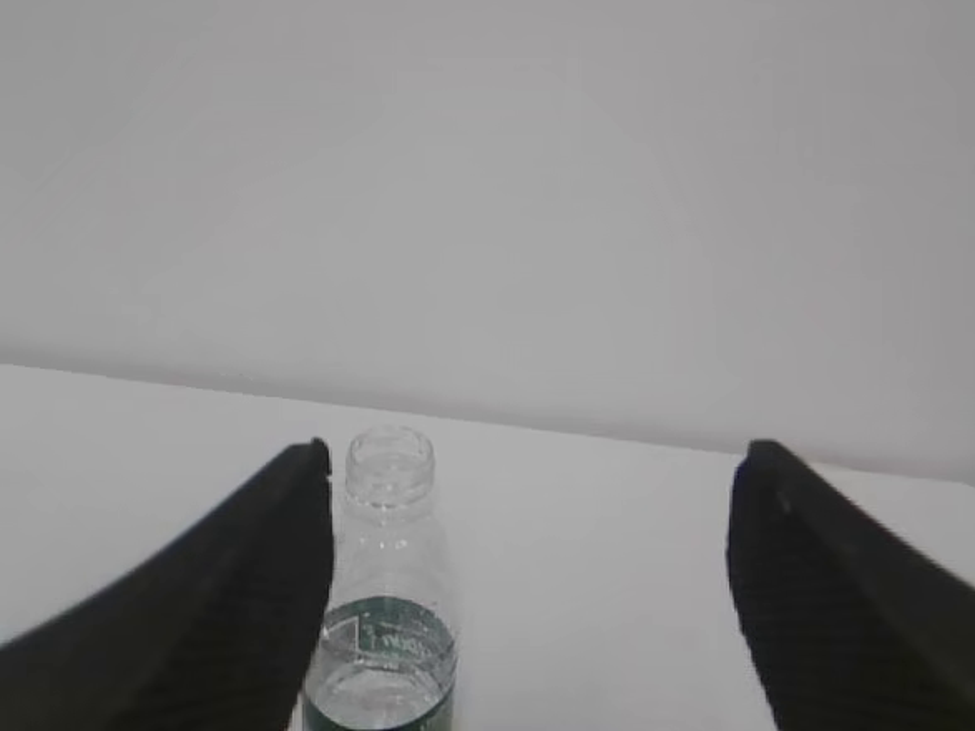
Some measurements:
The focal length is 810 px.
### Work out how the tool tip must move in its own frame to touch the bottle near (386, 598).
0.047 meters left, then 0.136 meters down, then 0.116 meters forward

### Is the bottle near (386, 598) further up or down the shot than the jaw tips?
down

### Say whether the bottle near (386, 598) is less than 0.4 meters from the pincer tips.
yes

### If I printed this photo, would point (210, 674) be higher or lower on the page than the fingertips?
lower

